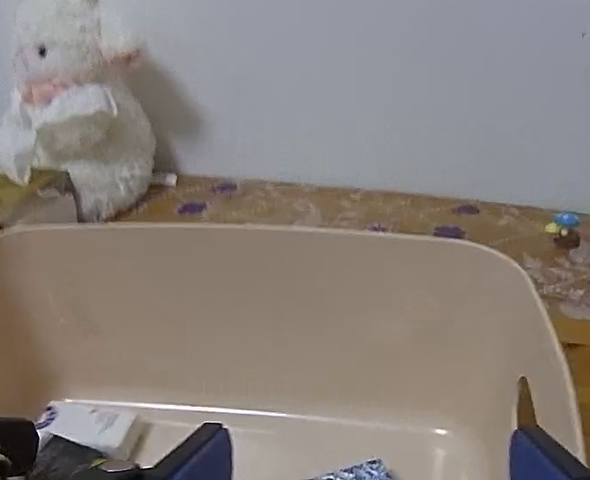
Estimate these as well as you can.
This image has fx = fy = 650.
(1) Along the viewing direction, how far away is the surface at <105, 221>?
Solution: 0.634 metres.
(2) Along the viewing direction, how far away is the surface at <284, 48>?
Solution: 0.640 metres.
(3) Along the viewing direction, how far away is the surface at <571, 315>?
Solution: 0.461 metres.
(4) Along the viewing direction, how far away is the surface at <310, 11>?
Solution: 0.615 metres.
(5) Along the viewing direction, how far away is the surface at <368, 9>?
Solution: 0.598 metres.
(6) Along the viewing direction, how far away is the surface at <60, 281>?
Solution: 0.362 metres.
